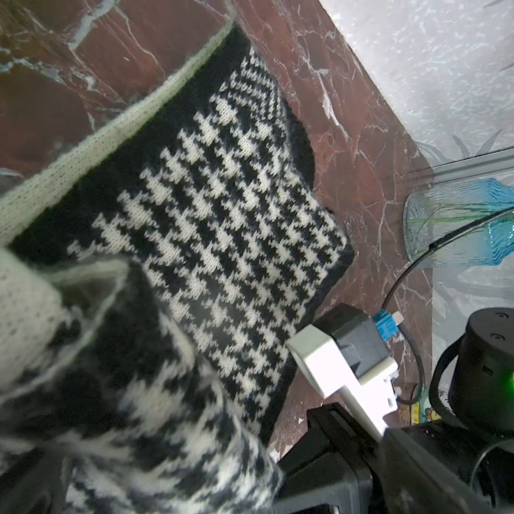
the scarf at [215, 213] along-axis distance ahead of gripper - 13.5 cm
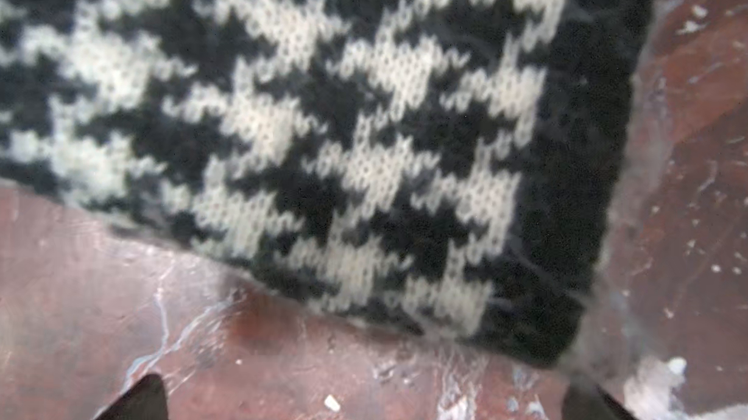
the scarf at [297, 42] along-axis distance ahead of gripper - 2.9 cm
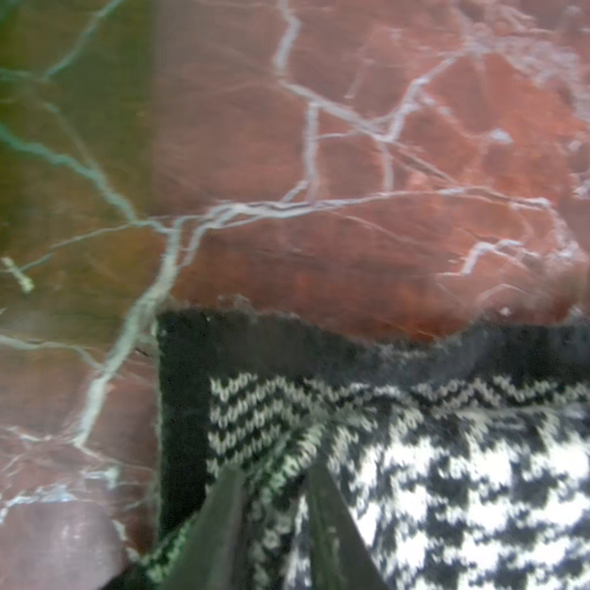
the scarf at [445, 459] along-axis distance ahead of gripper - 2.2 cm
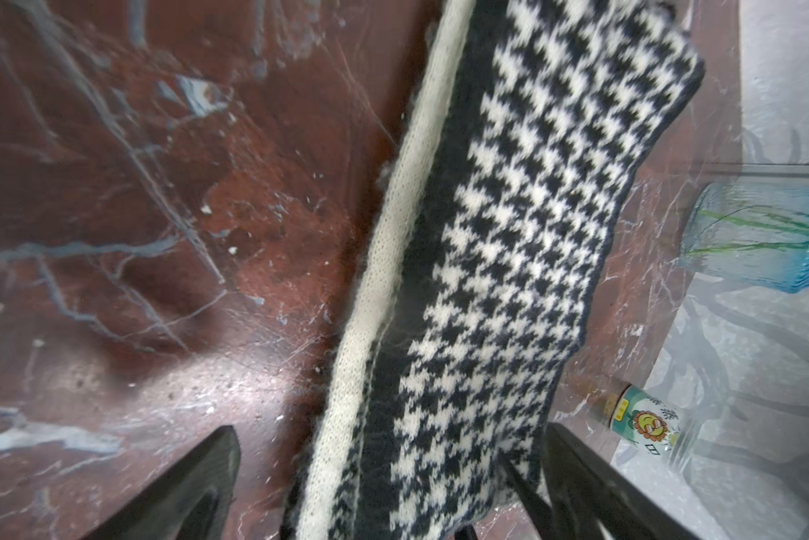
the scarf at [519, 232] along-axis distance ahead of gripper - 9.3 cm
